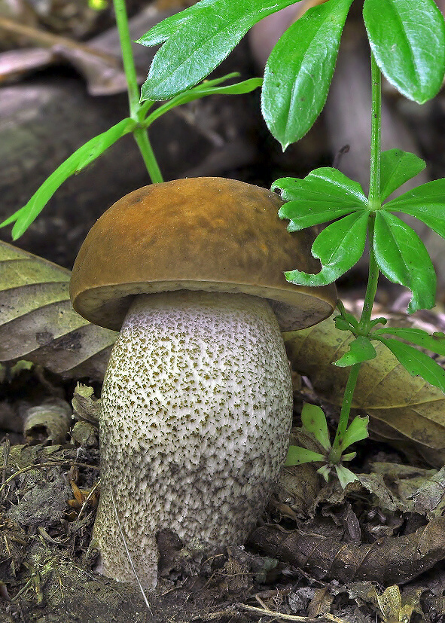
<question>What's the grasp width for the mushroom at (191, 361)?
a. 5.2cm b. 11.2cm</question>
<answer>a. 5.2cm</answer>
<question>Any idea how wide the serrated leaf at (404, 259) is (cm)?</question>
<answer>1.1cm.</answer>
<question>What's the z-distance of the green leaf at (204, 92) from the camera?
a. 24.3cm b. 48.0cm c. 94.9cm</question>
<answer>a. 24.3cm</answer>
